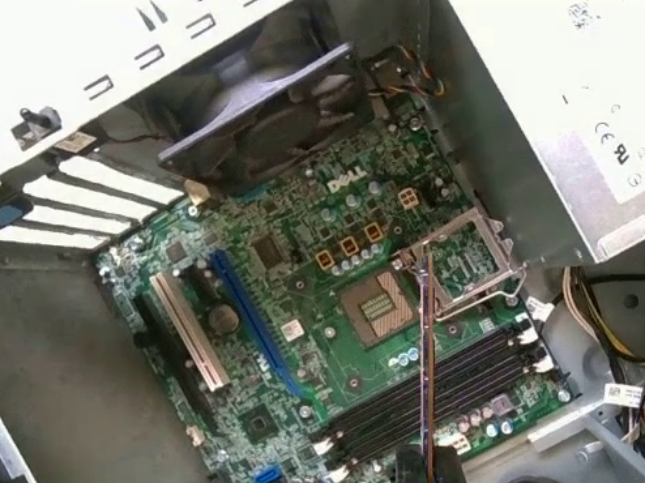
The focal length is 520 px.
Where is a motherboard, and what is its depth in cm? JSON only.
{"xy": [269, 300], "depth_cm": 34.9}
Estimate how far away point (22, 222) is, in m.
0.266
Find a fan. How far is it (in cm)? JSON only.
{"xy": [255, 107], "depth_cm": 20.2}
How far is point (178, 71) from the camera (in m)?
0.190
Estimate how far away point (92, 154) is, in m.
0.242
